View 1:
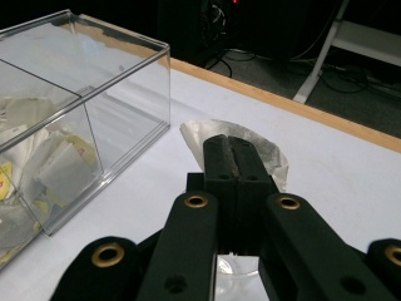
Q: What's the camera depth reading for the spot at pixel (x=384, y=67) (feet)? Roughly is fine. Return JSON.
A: {"estimate_ft": 6}
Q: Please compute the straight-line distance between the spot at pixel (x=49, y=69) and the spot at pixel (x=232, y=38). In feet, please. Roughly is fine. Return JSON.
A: {"estimate_ft": 6}
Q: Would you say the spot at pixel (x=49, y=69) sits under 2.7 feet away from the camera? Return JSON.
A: {"estimate": true}
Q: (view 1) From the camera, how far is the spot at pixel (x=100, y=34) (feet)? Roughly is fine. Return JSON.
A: {"estimate_ft": 1}
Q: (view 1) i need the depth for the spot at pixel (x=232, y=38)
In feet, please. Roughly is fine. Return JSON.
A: {"estimate_ft": 6}
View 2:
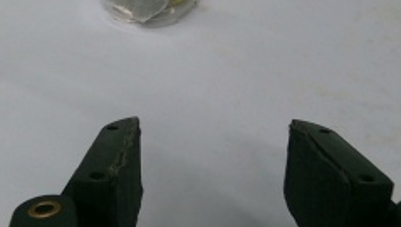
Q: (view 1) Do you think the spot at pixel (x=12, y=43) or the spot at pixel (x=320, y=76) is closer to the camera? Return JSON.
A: {"estimate": "spot at pixel (x=12, y=43)"}
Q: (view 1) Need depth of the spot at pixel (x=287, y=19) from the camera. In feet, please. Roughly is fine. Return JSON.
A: {"estimate_ft": 5}
